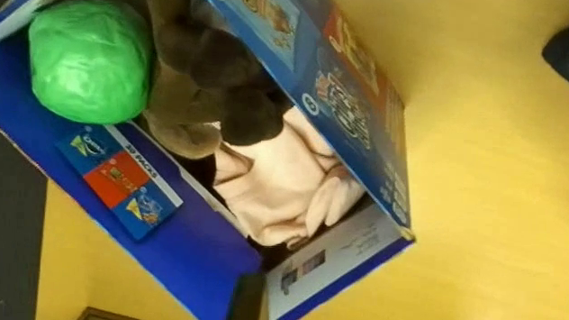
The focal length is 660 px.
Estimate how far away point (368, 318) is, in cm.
71.1
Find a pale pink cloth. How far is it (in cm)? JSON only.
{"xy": [280, 181], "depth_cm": 49.8}
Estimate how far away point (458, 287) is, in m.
0.68
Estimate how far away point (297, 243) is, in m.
0.50
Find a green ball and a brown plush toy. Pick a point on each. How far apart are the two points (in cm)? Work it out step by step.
Green ball: pixel (90, 61), depth: about 37.9 cm
Brown plush toy: pixel (208, 68), depth: about 34.7 cm
Gap across the image: about 7.4 cm
Depth gap = 37.9 - 34.7 = 3.2 cm
Total distance = sqrt(gap across the image^2 + depth gap^2) = sqrt(7.4^2 + 3.2^2) = 8.1 cm
